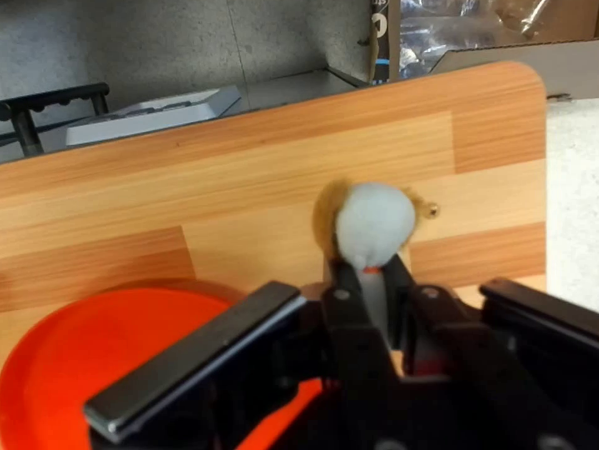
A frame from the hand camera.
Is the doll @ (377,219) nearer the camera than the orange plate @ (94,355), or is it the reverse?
The doll, by the look of it.
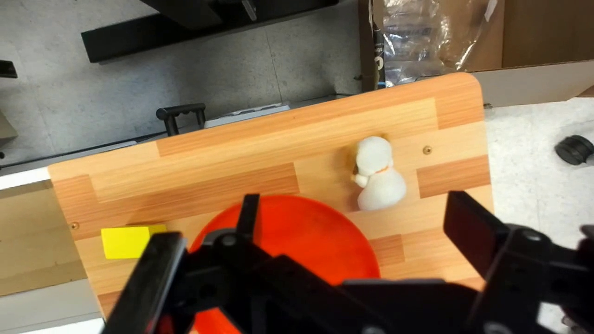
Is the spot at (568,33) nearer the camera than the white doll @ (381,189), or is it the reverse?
The white doll @ (381,189), by the look of it.
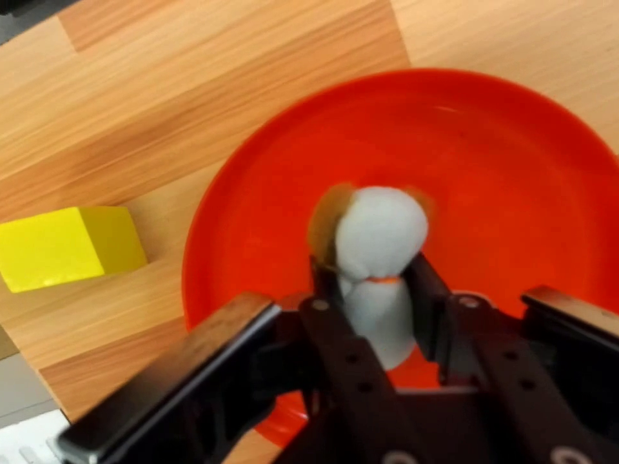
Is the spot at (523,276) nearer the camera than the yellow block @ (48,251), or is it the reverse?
The yellow block @ (48,251), by the look of it.
